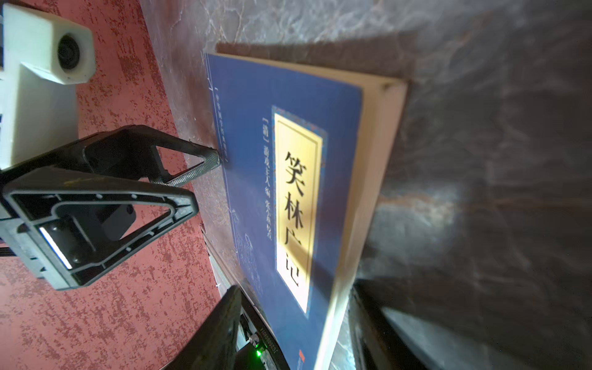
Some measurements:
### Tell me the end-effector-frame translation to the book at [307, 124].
Right: 6 mm, up: 72 mm, forward: 7 mm

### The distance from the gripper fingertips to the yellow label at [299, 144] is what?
66 mm

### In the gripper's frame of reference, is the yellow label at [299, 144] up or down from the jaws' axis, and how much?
Up: 65 mm

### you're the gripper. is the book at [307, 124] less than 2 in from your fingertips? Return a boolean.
False

